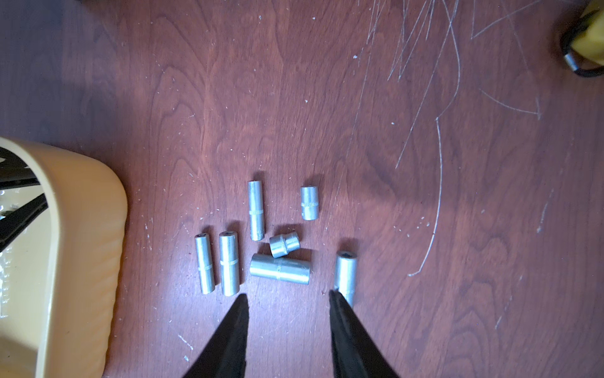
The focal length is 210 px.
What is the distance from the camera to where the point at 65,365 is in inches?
6.33

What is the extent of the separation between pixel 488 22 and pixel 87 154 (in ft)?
1.11

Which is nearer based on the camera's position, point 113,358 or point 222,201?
point 222,201

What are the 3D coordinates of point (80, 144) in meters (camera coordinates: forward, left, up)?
(0.199, 0.200, 0.036)

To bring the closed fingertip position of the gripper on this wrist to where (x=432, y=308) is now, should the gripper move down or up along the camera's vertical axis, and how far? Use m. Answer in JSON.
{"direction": "down", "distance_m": 0.037}

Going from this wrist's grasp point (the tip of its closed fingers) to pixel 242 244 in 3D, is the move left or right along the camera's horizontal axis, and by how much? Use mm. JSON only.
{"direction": "left", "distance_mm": 45}

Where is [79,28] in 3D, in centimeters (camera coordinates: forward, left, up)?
(19.1, 19.4, 13.3)

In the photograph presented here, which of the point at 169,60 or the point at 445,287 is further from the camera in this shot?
the point at 169,60

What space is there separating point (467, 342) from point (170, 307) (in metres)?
0.25

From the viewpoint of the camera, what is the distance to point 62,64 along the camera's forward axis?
19.6 centimetres

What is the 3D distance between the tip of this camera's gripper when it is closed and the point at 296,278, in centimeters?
6.7

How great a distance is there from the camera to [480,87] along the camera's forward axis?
5.81 inches

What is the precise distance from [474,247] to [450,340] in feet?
0.23

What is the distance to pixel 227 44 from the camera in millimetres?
173

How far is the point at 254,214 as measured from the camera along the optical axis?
169 mm

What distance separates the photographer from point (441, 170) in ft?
0.51

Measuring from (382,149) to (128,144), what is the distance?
220 mm

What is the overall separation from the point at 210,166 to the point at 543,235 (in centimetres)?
25.4

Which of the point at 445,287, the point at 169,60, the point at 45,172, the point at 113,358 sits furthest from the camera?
the point at 113,358

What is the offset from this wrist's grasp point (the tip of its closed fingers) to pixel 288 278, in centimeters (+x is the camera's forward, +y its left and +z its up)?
(6.7, 0.5, -1.5)

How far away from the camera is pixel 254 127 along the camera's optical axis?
0.572 ft

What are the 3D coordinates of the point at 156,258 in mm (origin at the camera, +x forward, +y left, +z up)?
(195, 126, -62)

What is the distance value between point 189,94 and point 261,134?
7.1 cm

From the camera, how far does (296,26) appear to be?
16.3 cm

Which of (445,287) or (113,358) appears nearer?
(445,287)

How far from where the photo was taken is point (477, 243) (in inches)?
6.11

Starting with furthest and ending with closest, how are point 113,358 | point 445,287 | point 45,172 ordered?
point 113,358, point 445,287, point 45,172
